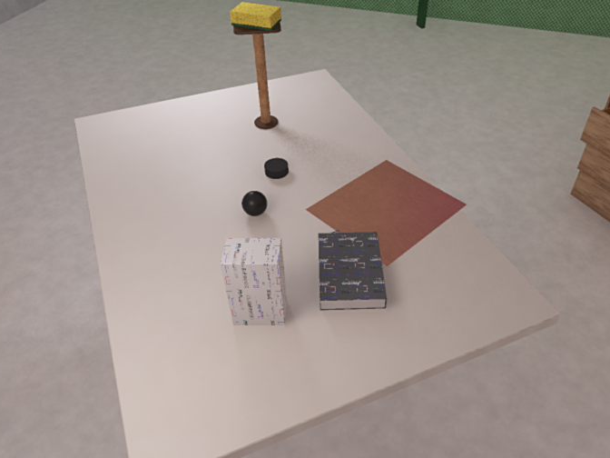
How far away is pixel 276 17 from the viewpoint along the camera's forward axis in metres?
1.27

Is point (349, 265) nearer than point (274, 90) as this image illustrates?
Yes

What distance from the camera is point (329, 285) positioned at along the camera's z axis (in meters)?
1.00

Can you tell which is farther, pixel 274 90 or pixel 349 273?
pixel 274 90

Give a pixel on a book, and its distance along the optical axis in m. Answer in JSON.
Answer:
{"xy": [350, 272], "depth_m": 1.023}

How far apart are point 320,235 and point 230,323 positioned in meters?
0.27

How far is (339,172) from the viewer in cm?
131.3

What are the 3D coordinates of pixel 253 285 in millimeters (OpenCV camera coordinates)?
(-87, 97, 897)

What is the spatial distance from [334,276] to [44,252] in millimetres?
1693

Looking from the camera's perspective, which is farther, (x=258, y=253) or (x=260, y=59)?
(x=260, y=59)

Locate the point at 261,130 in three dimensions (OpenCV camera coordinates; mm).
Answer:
(-120, -275, 1467)

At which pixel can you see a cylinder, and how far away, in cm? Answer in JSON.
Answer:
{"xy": [276, 168], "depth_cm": 129.3}

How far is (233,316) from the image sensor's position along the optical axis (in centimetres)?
95.7

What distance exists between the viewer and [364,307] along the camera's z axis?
991 millimetres

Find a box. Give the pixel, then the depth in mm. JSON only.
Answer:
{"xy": [255, 281], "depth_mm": 889}

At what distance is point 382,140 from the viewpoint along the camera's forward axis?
55.65 inches

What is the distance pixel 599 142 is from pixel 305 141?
136.6cm

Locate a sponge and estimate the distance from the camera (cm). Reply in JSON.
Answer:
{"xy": [256, 16], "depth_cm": 125.2}

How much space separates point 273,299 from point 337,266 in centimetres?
17.3

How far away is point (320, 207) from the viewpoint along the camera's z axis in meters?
1.21

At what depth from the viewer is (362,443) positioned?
1589 millimetres
